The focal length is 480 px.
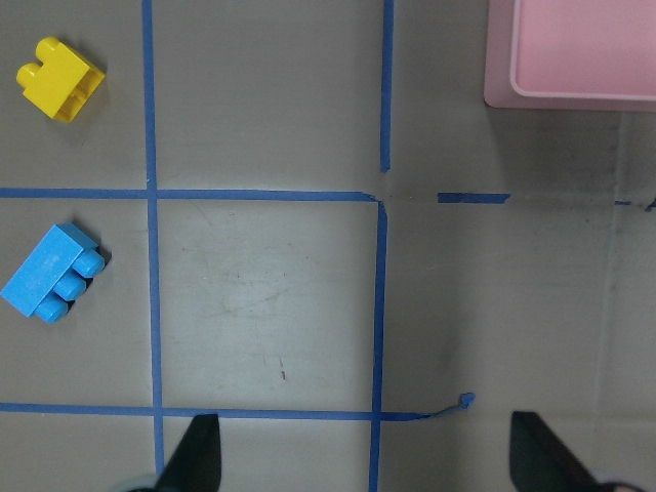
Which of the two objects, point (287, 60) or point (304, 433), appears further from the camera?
point (304, 433)

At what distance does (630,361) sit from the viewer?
506 millimetres

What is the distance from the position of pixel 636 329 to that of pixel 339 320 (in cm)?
31.4

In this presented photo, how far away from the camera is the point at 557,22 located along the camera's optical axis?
46.1cm

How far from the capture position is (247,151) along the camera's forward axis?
484 mm

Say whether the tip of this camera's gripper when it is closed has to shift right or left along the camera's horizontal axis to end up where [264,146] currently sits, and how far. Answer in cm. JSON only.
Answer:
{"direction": "left", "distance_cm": 7.9}

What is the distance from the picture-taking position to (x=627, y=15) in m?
0.46

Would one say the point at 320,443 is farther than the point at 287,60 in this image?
Yes

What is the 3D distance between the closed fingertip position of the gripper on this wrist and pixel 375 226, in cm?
34.2

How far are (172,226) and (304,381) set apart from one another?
217 millimetres

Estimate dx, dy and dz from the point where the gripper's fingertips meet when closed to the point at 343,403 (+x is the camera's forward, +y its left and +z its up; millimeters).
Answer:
(356, -2, -111)

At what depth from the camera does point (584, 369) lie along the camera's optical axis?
0.51m

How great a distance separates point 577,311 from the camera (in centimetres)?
50.0

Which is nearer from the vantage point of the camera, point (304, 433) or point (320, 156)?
point (320, 156)

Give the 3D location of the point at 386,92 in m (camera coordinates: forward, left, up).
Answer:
(0.475, -0.056, 0.155)

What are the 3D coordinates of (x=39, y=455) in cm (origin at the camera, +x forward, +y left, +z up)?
(52.9, 32.5, -23.2)

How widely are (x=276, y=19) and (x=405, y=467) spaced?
490 millimetres

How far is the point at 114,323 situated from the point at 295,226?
0.22 m

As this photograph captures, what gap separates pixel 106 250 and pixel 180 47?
0.727ft

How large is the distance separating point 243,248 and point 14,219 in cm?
24.1

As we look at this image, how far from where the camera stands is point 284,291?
501mm

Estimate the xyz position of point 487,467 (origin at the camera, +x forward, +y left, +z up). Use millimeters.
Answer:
(523, -173, -243)

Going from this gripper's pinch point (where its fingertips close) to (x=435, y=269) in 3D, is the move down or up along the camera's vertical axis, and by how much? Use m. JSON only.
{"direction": "up", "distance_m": 0.035}

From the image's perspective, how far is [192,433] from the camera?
0.430ft

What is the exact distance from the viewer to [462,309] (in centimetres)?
50.1
